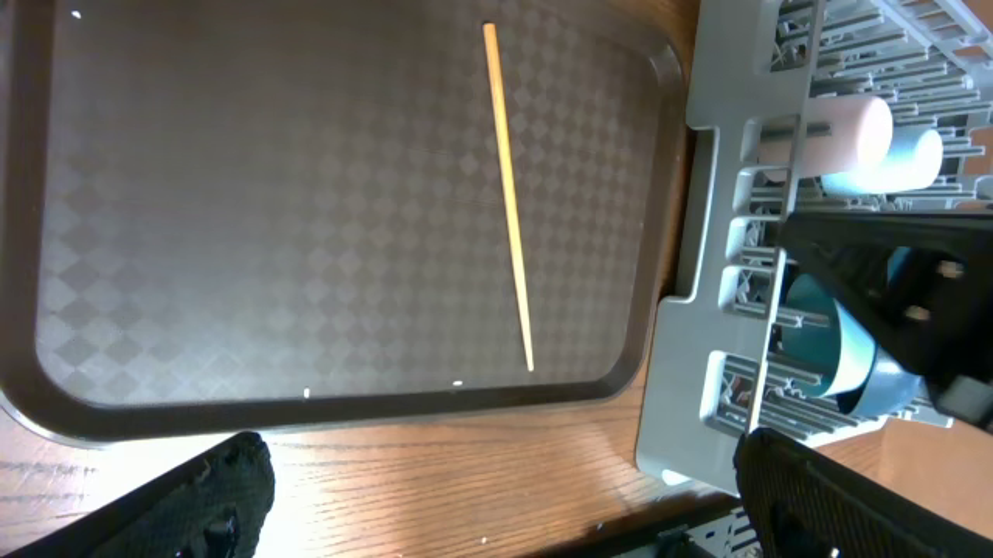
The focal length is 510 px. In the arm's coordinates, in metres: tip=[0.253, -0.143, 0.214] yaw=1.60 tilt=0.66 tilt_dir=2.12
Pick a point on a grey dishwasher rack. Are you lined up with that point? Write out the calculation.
Grey dishwasher rack: at (700, 185)
Where the gripper would land if lowered straight down: (272, 291)
Offset right in the image ≈ 0.333 m
Offset up in the image ≈ 0.066 m
Image right, in the arm's axes = (cos(yaw), sin(yaw)) = (cos(1.60), sin(1.60)) = (-0.029, 1.000)
Image up, in the arm's axes = (-sin(yaw), cos(yaw)) = (-1.000, -0.029)
Move = offset right × image right + offset up × image up = 0.333 × (-0.029, 1.000) + 0.066 × (-1.000, -0.029) = (-0.076, 0.331) m
Target = tip + move = (0.253, -0.143) + (-0.076, 0.331) = (0.177, 0.188) m
Length of the move = √((-0.076)² + 0.331²) = 0.340 m
Lined up (within 0.02 m)? 0.340 ≥ 0.02, so no
